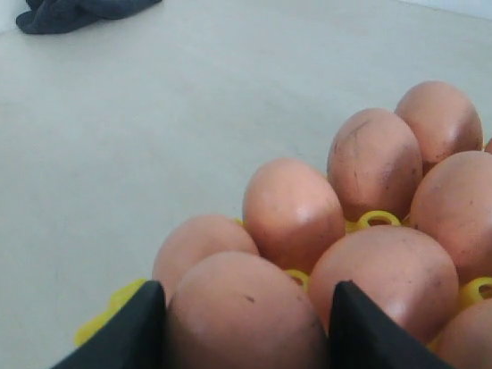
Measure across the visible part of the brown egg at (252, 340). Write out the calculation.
True size ≈ 3.7 cm
Edges: (166, 340), (326, 340)
Size in the image = 326 - 166 = 160 px
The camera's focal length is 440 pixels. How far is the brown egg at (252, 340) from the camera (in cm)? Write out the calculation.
Depth = focal length × true size / size in the image = 440 × 3.7 / 160 = 10.2 cm
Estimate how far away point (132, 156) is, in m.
0.346
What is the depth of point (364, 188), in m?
0.197
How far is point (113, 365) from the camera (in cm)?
7.8
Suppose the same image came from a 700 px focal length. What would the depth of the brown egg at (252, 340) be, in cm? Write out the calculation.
Depth = focal length × true size / size in the image = 700 × 3.7 / 160 = 16.2 cm
